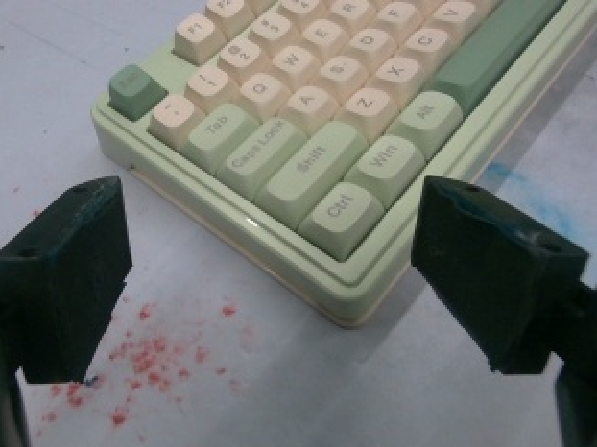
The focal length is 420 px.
Before I do anything, I need to know how wide the Ctrl key @ (346, 215) is. Answer in cm. A rough figure will do.

Approximately 2 centimeters

Of the two, the keyboard and the Ctrl key @ (346, 215), which is closest to the camera?

The Ctrl key

please estimate depth for the green key @ (137, 93)
Answer in cm. A rough figure will do.

Approximately 17 centimeters

Let me check the distance from the Ctrl key @ (346, 215) to the keyboard @ (286, 119). Answer in cm. A rough figure will do.

Approximately 5 centimeters

